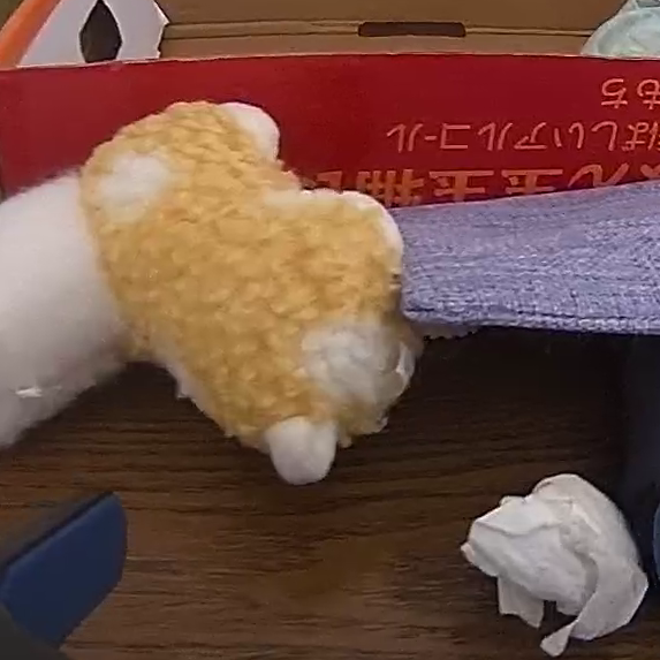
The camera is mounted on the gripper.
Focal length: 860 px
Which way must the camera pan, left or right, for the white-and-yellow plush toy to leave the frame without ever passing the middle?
right
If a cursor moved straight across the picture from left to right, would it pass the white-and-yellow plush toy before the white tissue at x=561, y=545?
yes
